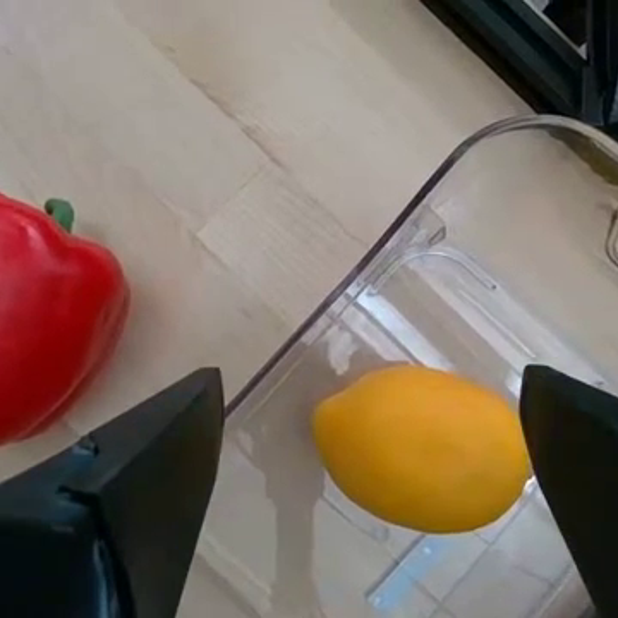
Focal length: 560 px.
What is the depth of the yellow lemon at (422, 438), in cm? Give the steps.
Physical size ≈ 5.5 cm
Opposite edges: (401, 525), (440, 371)
Size in pixels = √((440 - 401)² + (525 - 371)²) = 159 px
Depth = focal length · physical size / size in pixels = 560 · 5.5 / 159 = 19.4 cm
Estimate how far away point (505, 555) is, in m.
0.231
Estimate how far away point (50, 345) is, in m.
0.175
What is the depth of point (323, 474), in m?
0.232
